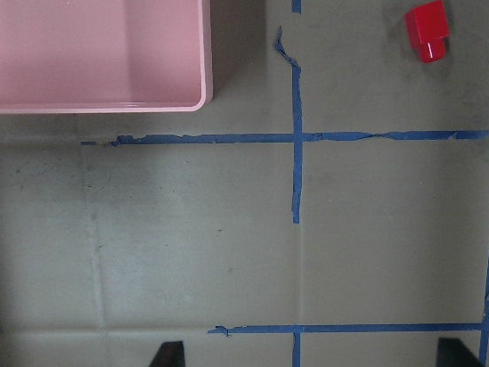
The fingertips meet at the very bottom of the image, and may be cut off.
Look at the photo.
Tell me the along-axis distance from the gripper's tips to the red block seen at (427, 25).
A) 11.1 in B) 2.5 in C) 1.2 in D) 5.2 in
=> A)
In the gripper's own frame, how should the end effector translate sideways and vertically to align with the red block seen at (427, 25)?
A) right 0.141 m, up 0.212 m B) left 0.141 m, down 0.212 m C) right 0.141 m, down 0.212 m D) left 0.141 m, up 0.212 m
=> A)
